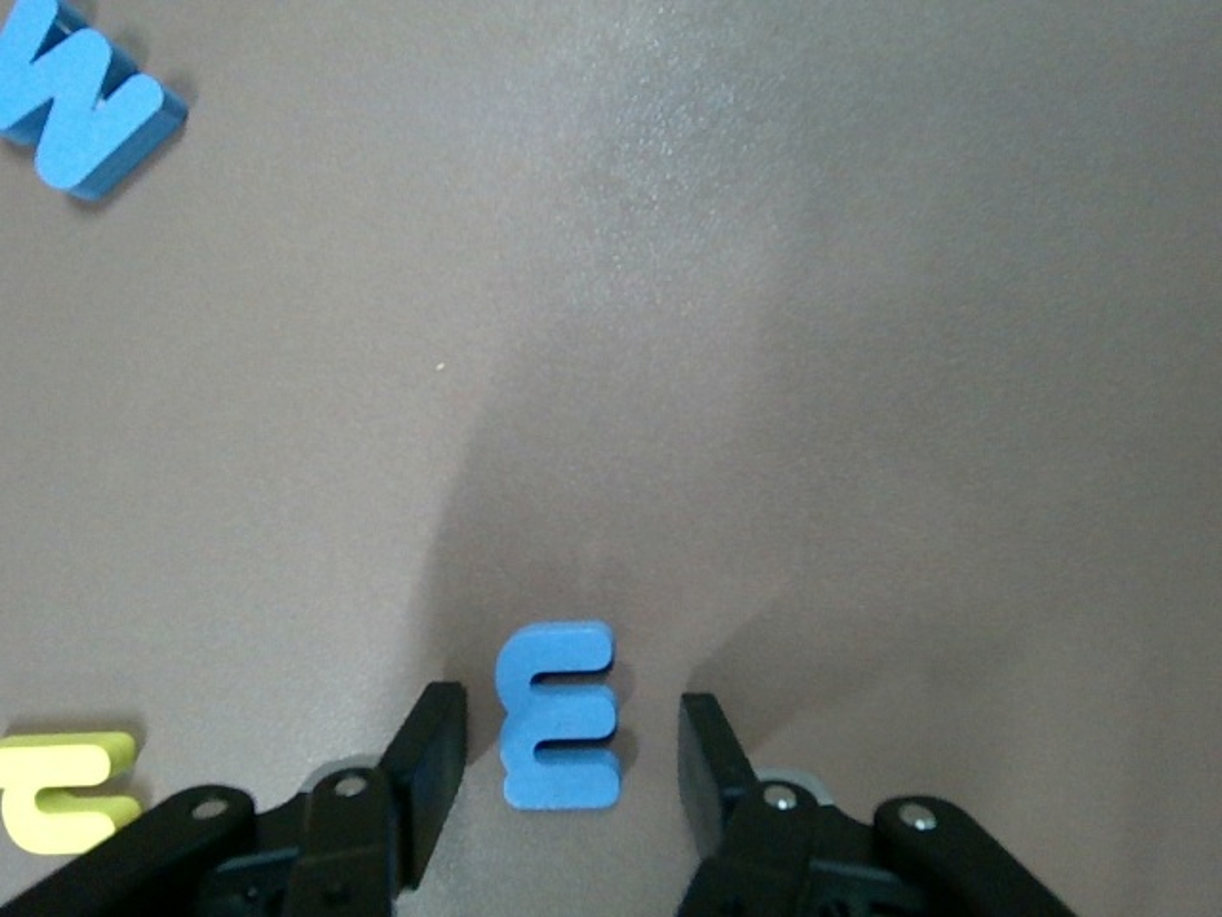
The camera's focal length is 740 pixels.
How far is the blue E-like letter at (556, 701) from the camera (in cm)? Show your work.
Real size ≈ 3.8 cm
Opposite edges: (552, 623), (562, 808)
Size in the image = √((562 − 552)² + (808 − 623)²) = 185 px
Distance = focal length × real size ÷ size in the image = 740 × 3.8 ÷ 185 = 15.2 cm
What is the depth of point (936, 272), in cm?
14.8
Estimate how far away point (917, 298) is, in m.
0.148
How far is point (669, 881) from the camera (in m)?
0.154
